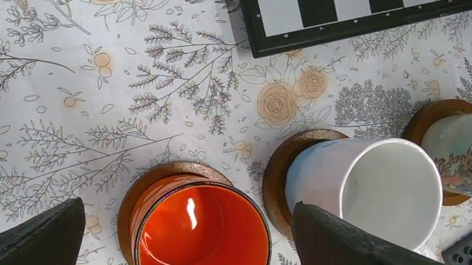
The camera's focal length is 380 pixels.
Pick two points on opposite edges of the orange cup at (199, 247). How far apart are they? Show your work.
Physical size ≈ 8.8 cm
Edge pixels: (132, 253), (270, 241)
Size in the image = √((270 - 132)² + (253 - 241)²) = 139 px
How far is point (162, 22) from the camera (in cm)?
31.0
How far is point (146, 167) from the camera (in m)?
0.313
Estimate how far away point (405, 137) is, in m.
0.372
